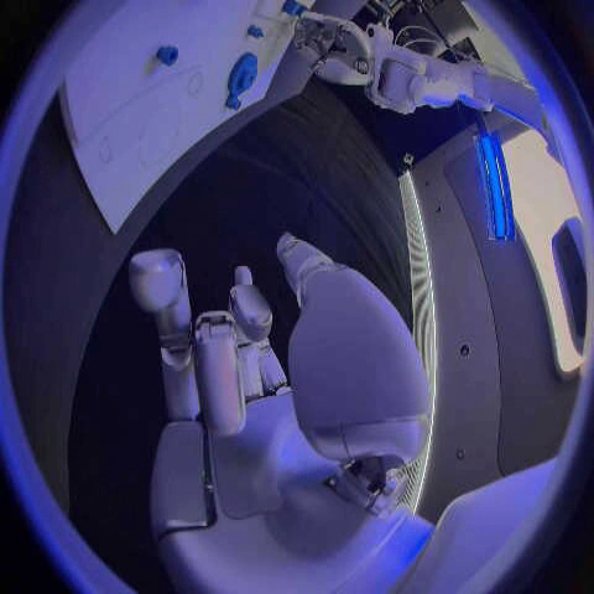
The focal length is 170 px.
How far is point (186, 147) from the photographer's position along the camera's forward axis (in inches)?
7.14
